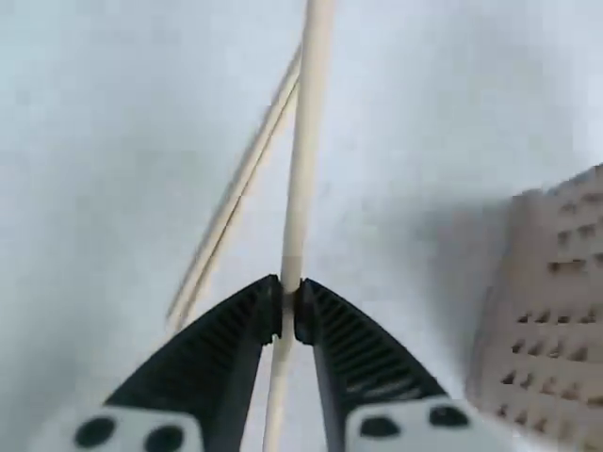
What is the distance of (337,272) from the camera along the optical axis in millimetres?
260

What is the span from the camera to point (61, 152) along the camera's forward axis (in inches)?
10.49

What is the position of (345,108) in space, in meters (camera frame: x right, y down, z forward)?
(0.032, -0.073, 0.281)

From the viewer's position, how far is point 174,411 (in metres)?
0.082

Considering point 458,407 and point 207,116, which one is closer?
point 458,407

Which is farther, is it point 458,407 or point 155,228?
point 155,228

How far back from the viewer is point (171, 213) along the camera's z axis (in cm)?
26.3

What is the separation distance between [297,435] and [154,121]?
0.684 ft

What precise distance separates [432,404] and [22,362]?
24.6 cm

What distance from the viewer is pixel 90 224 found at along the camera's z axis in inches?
10.19

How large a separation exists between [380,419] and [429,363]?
191 millimetres

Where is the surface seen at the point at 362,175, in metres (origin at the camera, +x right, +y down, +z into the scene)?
(0.042, -0.029, 0.273)

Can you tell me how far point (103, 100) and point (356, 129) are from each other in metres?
0.164

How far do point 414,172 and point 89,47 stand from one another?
22.7 cm

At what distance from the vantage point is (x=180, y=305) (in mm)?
252

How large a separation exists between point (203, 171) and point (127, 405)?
0.653 feet

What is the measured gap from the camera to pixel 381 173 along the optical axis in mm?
274

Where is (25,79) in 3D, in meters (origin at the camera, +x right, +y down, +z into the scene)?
(-0.173, -0.090, 0.274)

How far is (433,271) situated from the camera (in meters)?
0.263

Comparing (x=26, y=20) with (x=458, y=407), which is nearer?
(x=458, y=407)

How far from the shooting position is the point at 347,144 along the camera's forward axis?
276 millimetres
